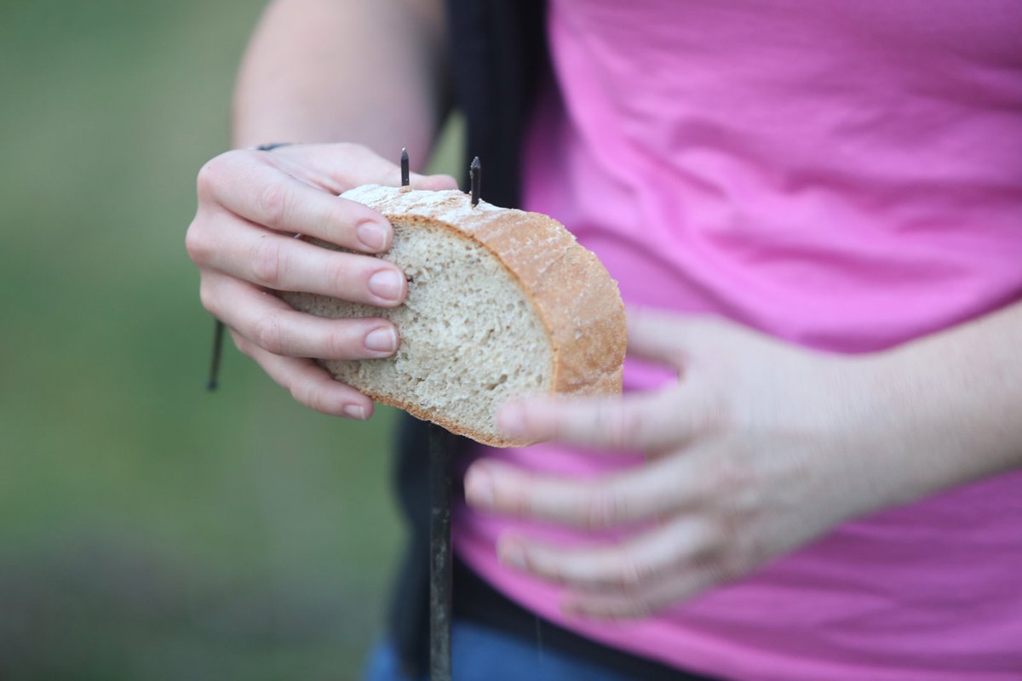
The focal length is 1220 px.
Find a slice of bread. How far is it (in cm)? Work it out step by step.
Pixel: (484, 311)
Endpoints: (281, 295), (624, 341)
Apparent size = sqrt((624 - 281)**2 + (341 - 295)**2) = 346 px
Actual size ~ 12.5 cm
Distance from the camera = focal length * actual size / apparent size = 1220 * 12.5 / 346 = 44.1 cm
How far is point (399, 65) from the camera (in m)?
0.565
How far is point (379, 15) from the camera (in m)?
0.566
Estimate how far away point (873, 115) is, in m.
0.492
